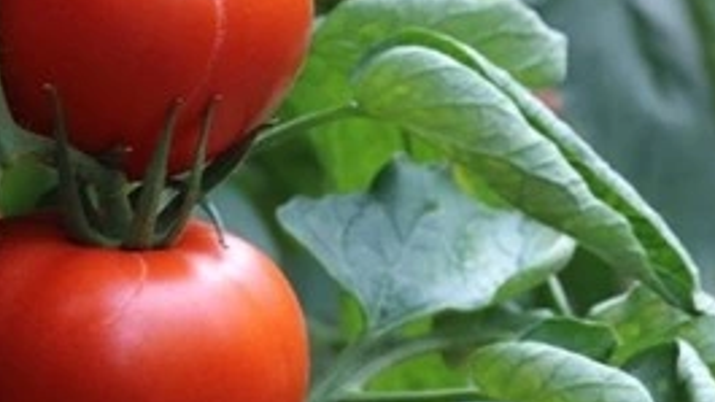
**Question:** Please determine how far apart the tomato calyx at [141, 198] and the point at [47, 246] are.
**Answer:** 19 mm.

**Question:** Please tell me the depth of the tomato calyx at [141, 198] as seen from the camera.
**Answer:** 624 mm.

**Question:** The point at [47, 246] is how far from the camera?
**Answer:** 620 mm.

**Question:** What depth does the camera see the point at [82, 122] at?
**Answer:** 621 mm.

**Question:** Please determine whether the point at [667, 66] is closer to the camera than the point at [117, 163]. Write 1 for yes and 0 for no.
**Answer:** 0

